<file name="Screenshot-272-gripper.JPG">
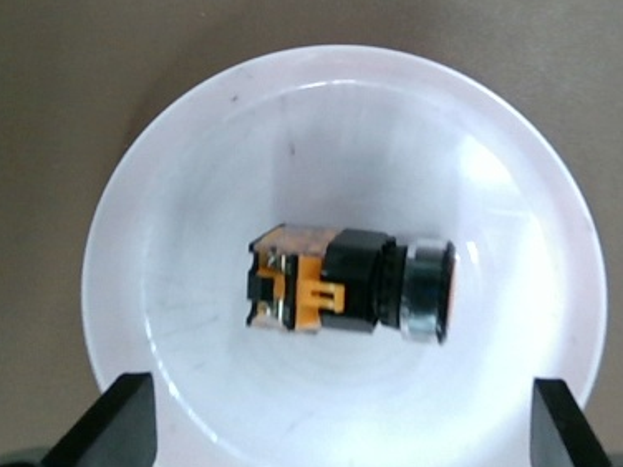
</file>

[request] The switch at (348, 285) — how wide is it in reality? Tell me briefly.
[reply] To grasp the switch at (348, 285), the gripper must open about 3.5cm.
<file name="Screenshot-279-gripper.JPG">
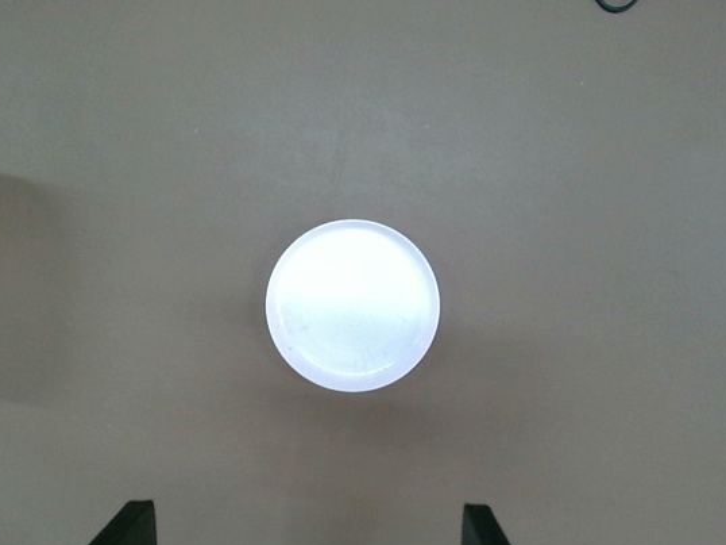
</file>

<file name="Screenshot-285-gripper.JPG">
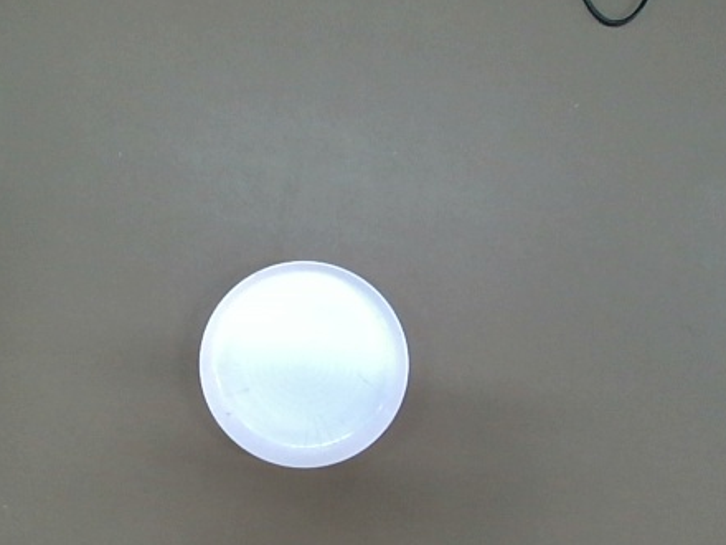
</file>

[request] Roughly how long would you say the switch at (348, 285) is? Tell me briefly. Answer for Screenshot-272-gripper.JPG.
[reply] A ruler laid along the switch at (348, 285) would read about 6.6cm.
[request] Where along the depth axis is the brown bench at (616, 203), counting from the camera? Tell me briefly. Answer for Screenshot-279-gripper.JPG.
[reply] The brown bench at (616, 203) is at a depth of 54.4cm.
